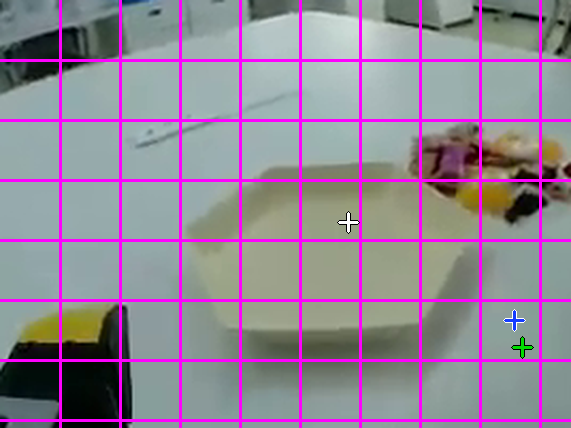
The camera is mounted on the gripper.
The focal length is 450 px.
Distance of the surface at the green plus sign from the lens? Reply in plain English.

Roughly 24.9 centimetres from the viewpoint.

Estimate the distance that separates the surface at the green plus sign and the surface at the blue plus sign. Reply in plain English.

I get 2.5 centimetres.

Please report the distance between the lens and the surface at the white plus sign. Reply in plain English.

38.4 centimetres from the camera.

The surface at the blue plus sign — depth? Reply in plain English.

Depth: 26.9 centimetres.

